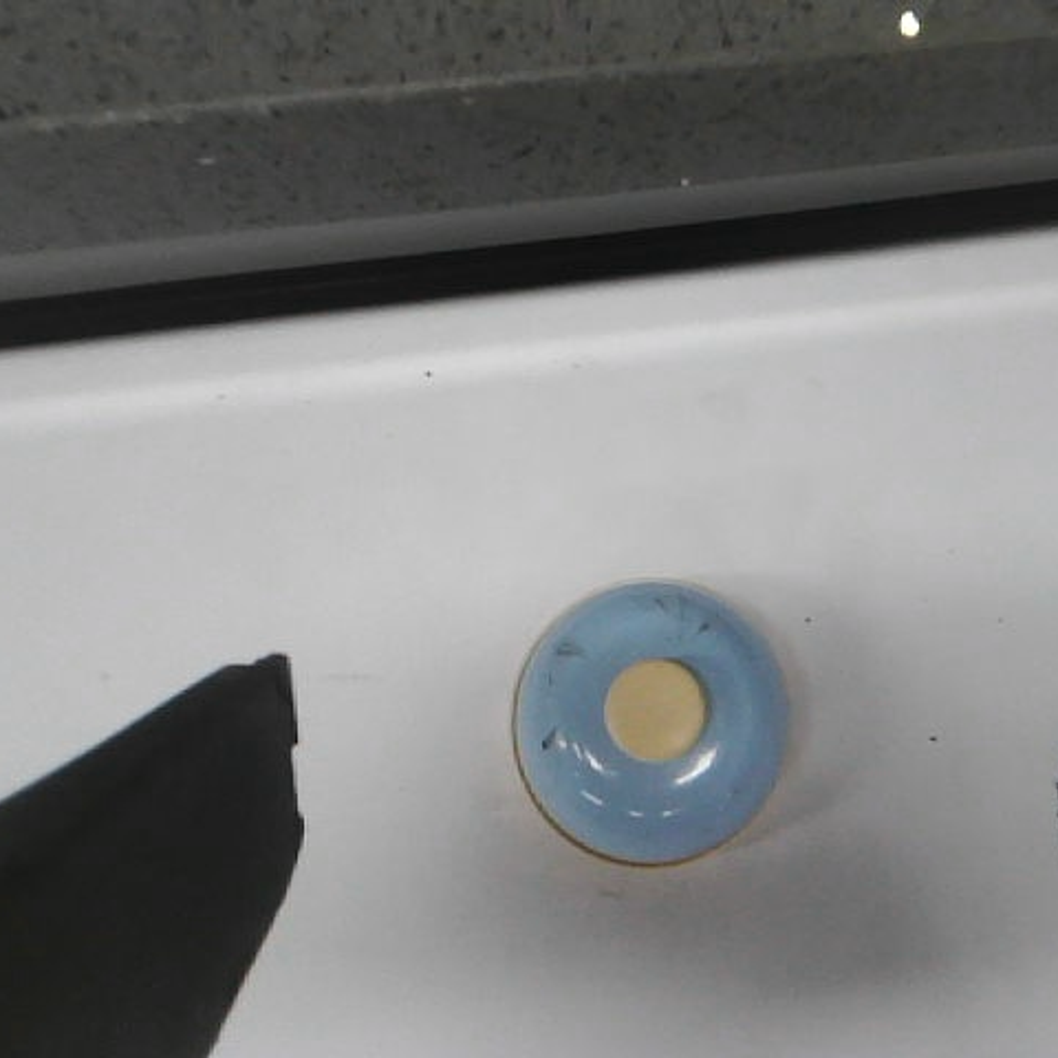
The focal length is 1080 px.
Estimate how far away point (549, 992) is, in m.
0.24
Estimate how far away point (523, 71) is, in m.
0.19
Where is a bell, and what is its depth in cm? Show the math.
Location: (649, 721)
Endpoints: (551, 822), (748, 624)
Span in the image = sqrt((748 - 551)^2 + (822 - 624)^2) = 279 px
Physical span: about 5.8 cm
Depth = focal length * physical span / span in the image = 1080 * 5.8 / 279 = 22.5 cm
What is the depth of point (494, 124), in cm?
20.0
